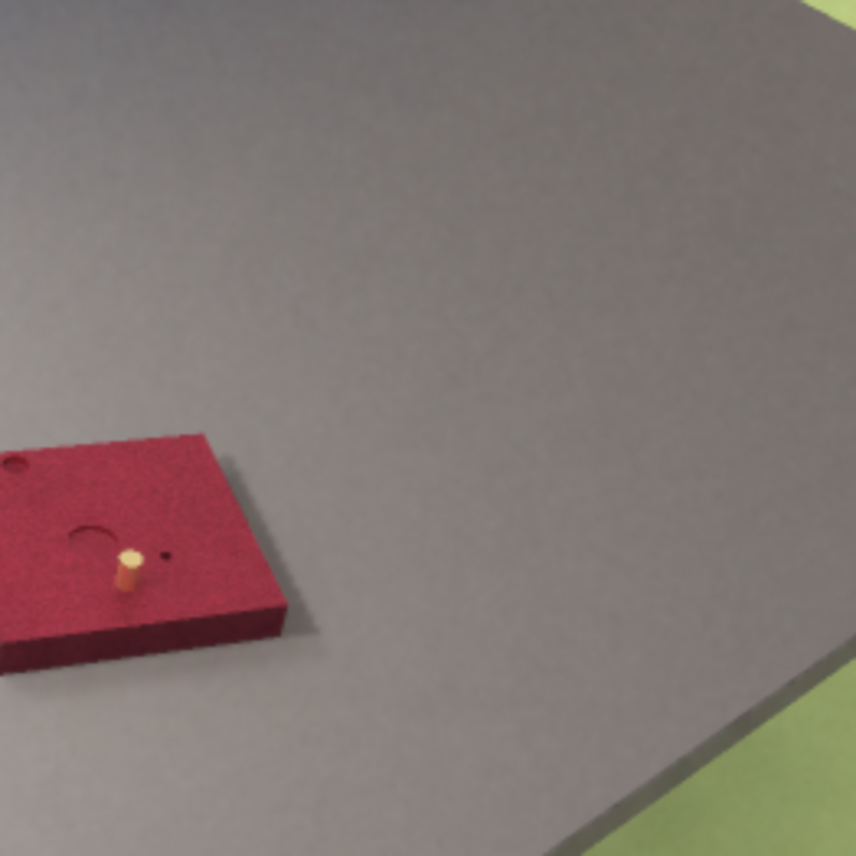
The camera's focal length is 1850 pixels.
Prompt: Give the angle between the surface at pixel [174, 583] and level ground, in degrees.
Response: around 0°

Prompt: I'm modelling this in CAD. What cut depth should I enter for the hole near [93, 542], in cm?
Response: around 0.4cm

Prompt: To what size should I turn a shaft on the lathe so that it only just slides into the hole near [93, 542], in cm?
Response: around 2.9cm

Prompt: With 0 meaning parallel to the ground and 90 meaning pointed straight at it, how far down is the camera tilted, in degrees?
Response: around 37°

